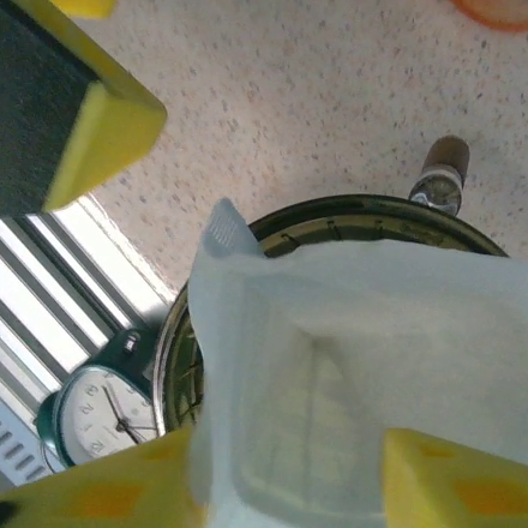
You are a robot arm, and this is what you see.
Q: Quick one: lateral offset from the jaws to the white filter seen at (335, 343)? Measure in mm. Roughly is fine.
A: Right: 10mm
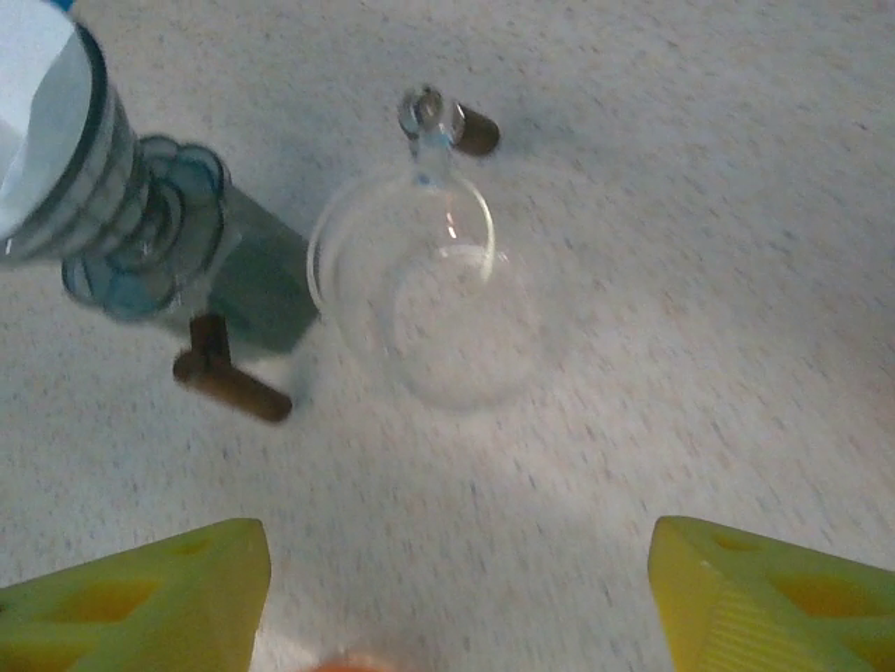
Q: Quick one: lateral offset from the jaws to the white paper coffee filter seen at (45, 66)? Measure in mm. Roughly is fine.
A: Left: 135mm
